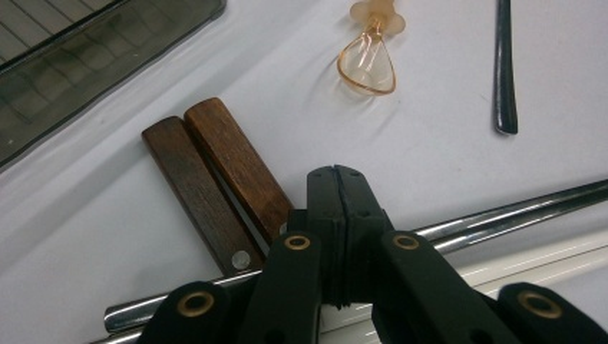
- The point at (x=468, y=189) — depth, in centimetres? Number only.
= 12.8
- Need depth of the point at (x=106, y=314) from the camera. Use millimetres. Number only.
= 98
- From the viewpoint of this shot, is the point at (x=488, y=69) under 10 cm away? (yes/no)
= No
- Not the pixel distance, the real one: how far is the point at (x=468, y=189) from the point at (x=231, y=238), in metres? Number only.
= 0.097
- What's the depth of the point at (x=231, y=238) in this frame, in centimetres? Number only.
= 10.2
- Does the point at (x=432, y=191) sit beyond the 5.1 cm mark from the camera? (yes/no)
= Yes
